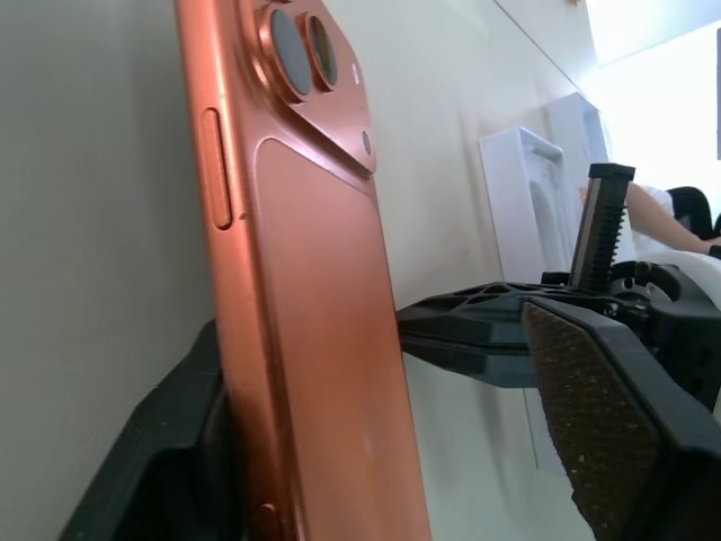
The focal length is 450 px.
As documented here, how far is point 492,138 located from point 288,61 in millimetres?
171

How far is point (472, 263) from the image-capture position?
20.5 cm

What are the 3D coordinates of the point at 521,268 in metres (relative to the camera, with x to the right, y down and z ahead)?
(0.083, -0.003, 0.230)

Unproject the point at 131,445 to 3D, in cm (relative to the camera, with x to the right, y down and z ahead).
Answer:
(-3.2, 2.4, 6.2)

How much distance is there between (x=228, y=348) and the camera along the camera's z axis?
6.6cm

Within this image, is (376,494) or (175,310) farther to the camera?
(376,494)

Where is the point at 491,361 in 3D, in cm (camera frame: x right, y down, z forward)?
(3.6, 2.4, 12.4)

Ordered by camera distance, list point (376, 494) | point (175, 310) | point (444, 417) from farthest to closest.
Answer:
point (444, 417), point (376, 494), point (175, 310)

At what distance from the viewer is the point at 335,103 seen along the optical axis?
0.370ft

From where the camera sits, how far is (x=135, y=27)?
0.087 metres

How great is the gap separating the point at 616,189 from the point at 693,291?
43 mm

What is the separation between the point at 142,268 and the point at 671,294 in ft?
0.532

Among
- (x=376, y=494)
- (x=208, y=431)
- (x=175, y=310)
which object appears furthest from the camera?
(x=376, y=494)

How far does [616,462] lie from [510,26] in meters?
0.326

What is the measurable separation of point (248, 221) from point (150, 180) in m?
0.029

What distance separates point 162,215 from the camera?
8.3 centimetres

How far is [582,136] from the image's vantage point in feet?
1.183

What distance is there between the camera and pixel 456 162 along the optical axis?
20.6 cm

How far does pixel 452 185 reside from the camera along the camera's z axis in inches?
7.83

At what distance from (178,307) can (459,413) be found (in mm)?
119

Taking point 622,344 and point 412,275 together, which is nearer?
point 622,344

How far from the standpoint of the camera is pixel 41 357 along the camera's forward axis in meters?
0.068

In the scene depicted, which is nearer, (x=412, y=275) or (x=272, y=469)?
(x=272, y=469)
